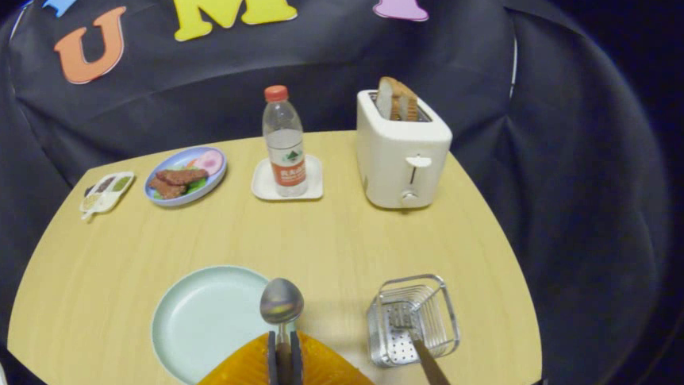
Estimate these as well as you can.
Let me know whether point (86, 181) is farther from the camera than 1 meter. No.
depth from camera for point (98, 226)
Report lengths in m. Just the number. 0.390
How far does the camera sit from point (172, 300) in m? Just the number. 0.274
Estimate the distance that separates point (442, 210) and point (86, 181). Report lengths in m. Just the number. 1.028
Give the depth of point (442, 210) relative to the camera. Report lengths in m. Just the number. 0.458
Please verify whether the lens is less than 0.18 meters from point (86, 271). No.
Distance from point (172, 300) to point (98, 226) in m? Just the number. 0.360
